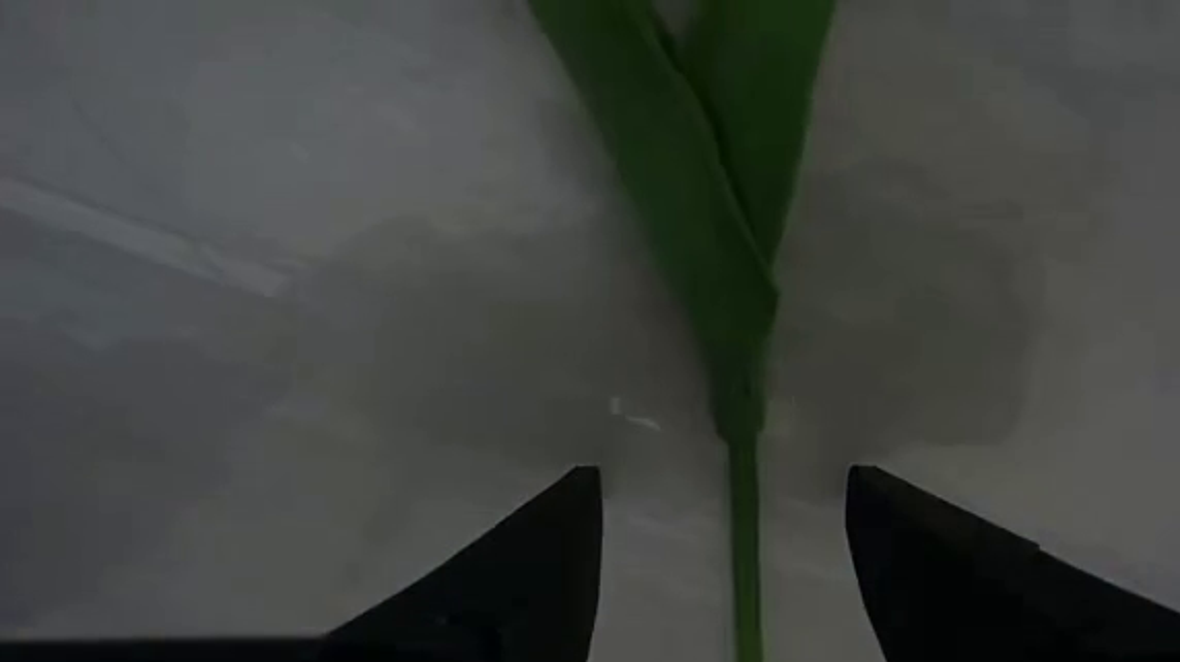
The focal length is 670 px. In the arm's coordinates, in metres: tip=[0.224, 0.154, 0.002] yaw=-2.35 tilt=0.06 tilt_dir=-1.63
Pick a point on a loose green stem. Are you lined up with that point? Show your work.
Loose green stem: pixel (743, 599)
Going straight down, the gripper lands at: (720, 472)
Offset right in the image ~ 0.005 m
Offset up in the image ~ -0.026 m
Image right, in the arm's axes = (cos(yaw), sin(yaw)) = (cos(-2.35), sin(-2.35)) = (-0.703, -0.711)
Image up, in the arm's axes = (-sin(yaw), cos(yaw)) = (0.711, -0.703)
Move = offset right * image right + offset up * image up = 0.005 * (-0.703, -0.711) + (-0.026) * (0.711, -0.703) = (-0.022, 0.015) m
New position = tip + move = (0.224, 0.154) + (-0.022, 0.015) = (0.202, 0.169) m
Distance to move = sqrt((-0.022)**2 + 0.015**2) = 0.027 m
Lined up (within 0.02 m)? 0.027 >= 0.02, so no
